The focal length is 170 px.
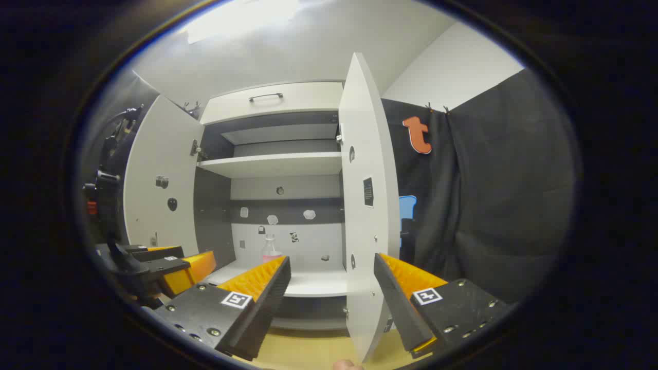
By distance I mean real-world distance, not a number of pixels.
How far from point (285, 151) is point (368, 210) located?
1.823ft

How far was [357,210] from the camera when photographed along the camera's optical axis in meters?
0.29

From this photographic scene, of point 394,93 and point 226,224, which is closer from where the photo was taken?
point 226,224

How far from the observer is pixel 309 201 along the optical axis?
2.350 ft

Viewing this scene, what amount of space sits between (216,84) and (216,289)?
204.2 centimetres

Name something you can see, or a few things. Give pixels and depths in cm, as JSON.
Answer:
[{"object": "bottle", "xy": [269, 249], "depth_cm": 49.4}]

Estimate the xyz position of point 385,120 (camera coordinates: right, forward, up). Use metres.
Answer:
(0.071, 0.183, 0.098)

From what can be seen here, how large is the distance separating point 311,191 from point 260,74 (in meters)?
1.54

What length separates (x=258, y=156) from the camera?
42.4 centimetres

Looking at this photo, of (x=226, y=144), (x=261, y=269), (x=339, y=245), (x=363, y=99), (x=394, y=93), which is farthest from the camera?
(x=394, y=93)

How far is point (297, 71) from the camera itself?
4.083 ft

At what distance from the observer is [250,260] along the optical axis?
0.65 meters

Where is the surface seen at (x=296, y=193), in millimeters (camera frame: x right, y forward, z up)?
(-147, 712, -25)

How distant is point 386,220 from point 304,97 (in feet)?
1.58

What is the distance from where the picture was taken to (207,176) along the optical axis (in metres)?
0.47

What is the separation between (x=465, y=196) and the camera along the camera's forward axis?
0.74 metres

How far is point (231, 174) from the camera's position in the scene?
584 millimetres

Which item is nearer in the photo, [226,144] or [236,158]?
[236,158]
